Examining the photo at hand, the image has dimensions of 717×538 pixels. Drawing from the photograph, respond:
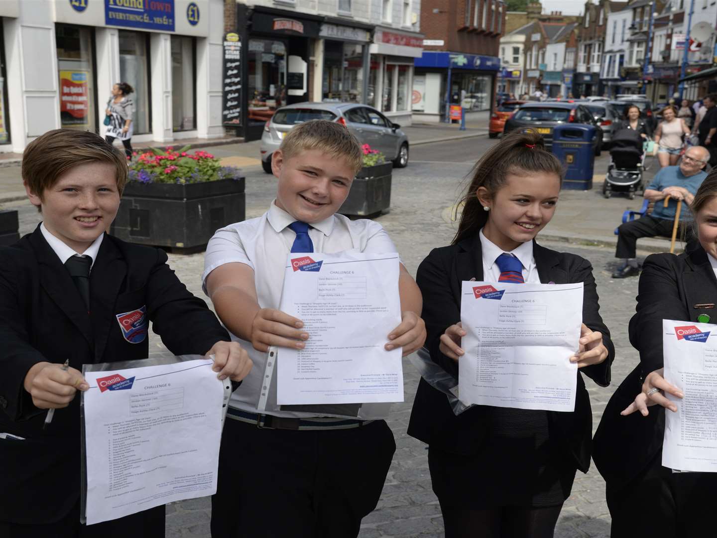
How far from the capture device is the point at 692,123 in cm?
3169

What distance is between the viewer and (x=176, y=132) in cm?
2268

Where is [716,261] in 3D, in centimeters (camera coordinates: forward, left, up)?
(240, -114, 2)

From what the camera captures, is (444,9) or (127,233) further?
(444,9)

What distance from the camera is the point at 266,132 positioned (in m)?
17.3

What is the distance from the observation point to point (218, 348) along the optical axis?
6.75 ft

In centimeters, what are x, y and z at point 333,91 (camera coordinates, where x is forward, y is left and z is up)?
(3137, 100, 723)

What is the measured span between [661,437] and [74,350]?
172 centimetres

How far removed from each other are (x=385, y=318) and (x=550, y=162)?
848mm

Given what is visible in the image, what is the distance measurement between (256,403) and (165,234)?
6935 mm

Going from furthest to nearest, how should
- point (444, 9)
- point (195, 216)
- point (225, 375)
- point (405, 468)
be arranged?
point (444, 9) > point (195, 216) > point (405, 468) > point (225, 375)

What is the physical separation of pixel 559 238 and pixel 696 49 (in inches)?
1117

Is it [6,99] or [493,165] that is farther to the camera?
[6,99]

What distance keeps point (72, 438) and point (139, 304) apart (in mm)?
404

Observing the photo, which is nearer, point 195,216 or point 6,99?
point 195,216

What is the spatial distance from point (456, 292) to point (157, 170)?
7.13 m

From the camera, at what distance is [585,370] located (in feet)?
8.04

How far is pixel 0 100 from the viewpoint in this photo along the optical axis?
17233 mm

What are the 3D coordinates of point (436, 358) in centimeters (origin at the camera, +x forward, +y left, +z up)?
(246, -25, -29)

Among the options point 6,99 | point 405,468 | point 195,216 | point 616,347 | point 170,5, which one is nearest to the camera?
point 405,468

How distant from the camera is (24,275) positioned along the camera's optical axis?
2.07 metres

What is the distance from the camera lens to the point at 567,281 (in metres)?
2.51

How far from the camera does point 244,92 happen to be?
24.6 meters
